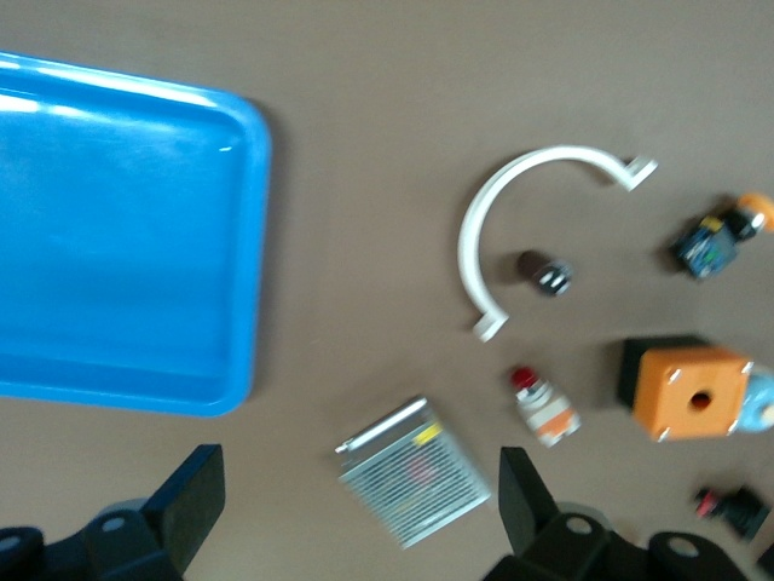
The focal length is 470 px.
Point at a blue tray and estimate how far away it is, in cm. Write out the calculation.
Pixel: (136, 178)
Endpoints: (111, 406), (137, 78)
Apparent size = sqrt((137 - 111)**2 + (406 - 78)**2) = 329 px
Real size ~ 26.4 cm
Distance = focal length * real size / apparent size = 470 * 26.4 / 329 = 37.7 cm
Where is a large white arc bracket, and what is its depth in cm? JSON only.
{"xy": [630, 176], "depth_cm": 37.2}
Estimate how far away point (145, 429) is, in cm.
44.0
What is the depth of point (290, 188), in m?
0.382
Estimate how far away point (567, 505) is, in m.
0.506
